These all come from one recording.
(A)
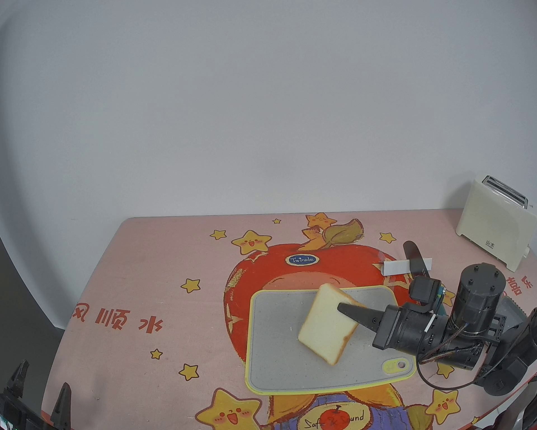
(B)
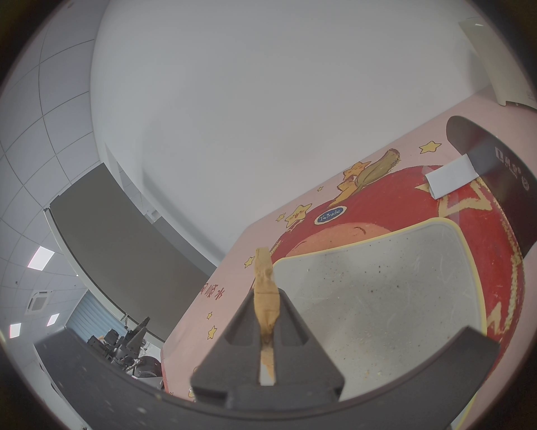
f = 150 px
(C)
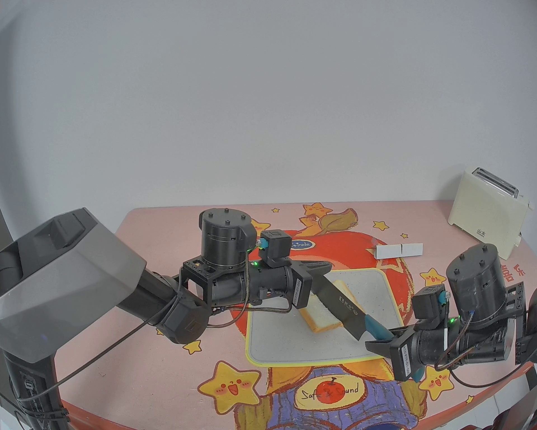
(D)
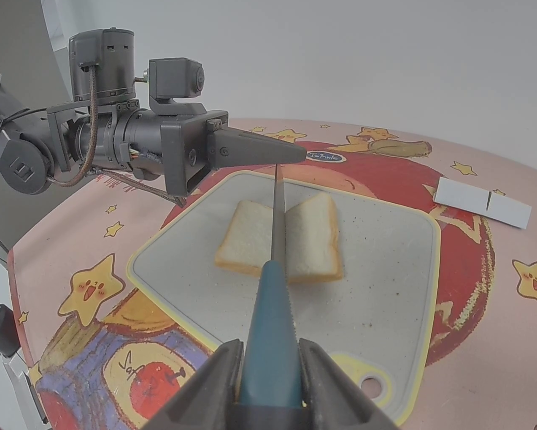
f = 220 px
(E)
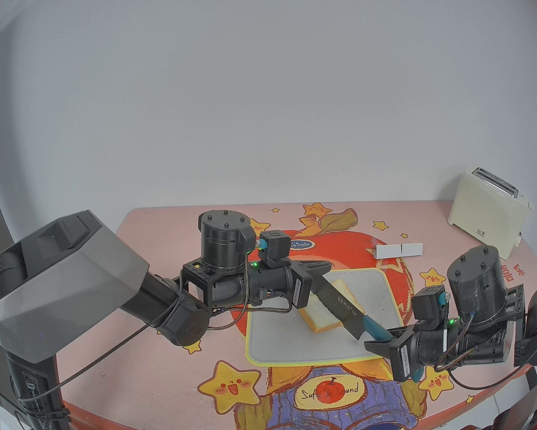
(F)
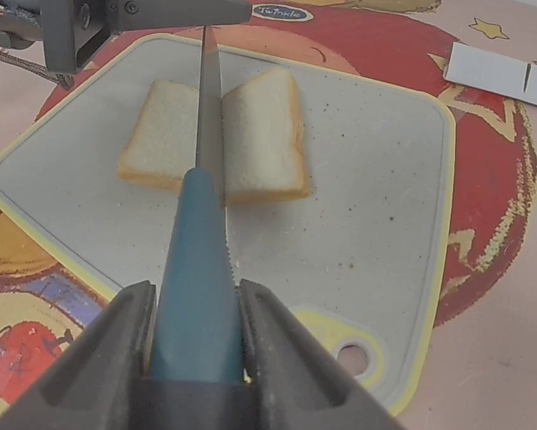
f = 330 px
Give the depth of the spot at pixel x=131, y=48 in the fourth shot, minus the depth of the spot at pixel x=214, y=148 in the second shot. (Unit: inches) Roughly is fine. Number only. -13
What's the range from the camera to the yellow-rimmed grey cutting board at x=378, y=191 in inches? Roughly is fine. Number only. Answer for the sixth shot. 7
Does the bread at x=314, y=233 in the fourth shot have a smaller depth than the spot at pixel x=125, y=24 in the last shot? no
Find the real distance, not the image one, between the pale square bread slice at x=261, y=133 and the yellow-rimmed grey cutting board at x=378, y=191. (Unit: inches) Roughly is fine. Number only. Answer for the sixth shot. 3
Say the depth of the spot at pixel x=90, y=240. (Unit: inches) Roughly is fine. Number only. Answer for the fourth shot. 10
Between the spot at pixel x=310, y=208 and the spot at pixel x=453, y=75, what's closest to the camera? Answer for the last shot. spot at pixel x=310, y=208
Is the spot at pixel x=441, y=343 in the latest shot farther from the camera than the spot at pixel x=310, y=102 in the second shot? no
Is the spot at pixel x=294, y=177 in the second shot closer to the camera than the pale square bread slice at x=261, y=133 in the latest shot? no
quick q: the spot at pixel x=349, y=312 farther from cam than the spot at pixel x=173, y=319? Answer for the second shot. no
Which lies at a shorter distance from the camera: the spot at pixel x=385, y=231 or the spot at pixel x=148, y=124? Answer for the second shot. spot at pixel x=385, y=231
